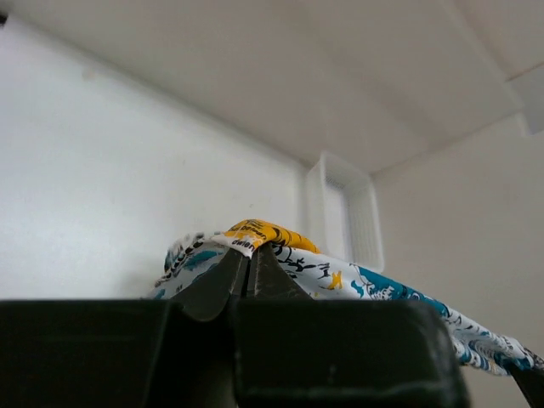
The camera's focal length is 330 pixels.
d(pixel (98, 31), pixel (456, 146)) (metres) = 0.934
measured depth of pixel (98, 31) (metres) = 0.664
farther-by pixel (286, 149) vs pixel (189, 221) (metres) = 0.281
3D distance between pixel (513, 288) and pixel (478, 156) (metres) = 0.346
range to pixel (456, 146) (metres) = 0.940
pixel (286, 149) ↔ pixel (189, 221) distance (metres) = 0.418
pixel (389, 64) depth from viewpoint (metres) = 0.721
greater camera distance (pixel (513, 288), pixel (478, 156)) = pixel (478, 156)
